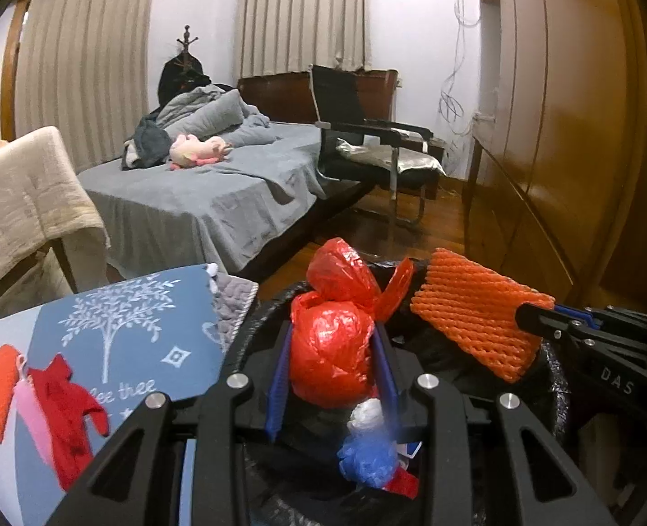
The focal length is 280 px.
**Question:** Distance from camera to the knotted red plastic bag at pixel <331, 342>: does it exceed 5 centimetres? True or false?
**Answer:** True.

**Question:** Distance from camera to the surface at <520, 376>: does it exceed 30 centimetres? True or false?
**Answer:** False.

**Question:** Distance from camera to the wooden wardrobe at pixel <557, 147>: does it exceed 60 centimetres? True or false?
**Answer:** False.

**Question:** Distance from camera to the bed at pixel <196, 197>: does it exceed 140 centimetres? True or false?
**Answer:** False.

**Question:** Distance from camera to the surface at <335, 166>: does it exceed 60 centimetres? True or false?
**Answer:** True.

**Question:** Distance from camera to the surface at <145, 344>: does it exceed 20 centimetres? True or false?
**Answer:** True.

